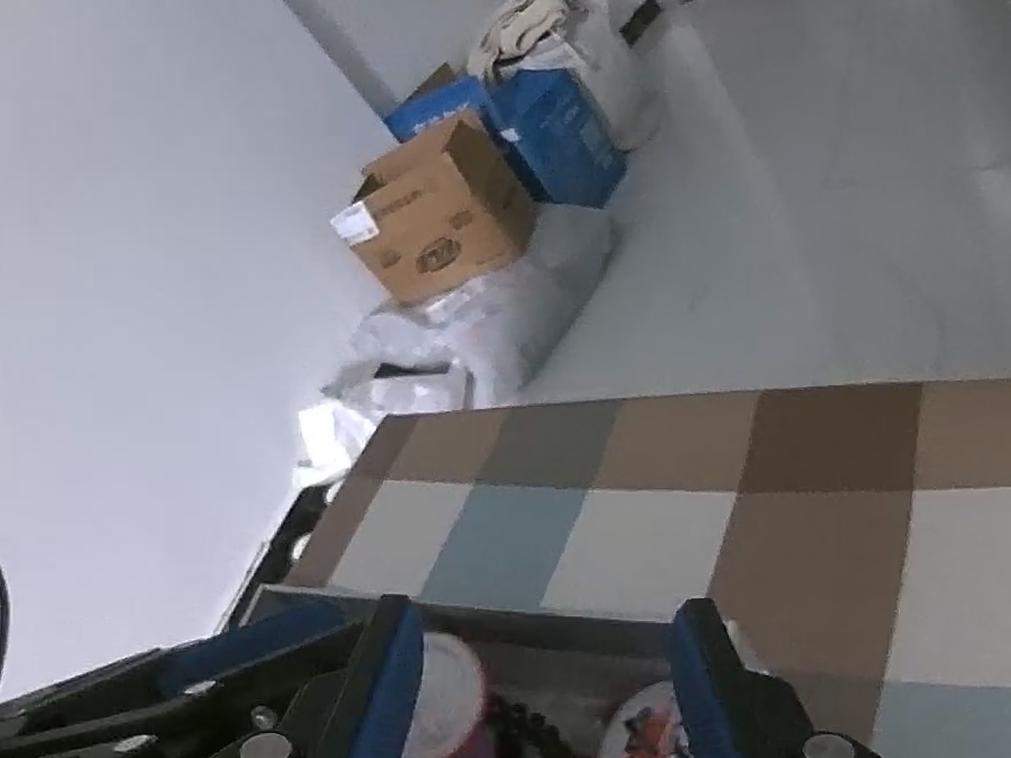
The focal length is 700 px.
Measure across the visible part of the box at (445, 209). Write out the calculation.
True size ≈ 29.0 cm
Edges: (362, 260), (510, 170)
Apparent size = √((510 − 362)² + (260 − 170)²) = 173 px
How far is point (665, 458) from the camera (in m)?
0.263
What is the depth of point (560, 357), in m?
1.093
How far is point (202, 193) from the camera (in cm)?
96.9
